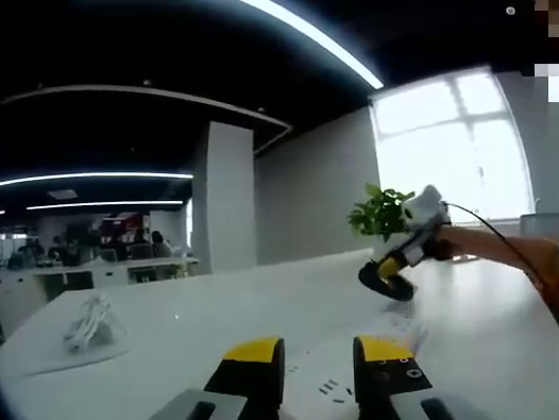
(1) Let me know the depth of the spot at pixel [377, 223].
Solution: 90.0 cm
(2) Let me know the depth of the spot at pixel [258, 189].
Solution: 409.3 cm
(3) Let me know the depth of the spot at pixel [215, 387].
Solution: 6.2 cm
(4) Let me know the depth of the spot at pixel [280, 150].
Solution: 371.5 cm
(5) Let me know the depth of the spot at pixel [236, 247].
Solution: 285.1 cm
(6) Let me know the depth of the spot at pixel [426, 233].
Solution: 33.2 cm
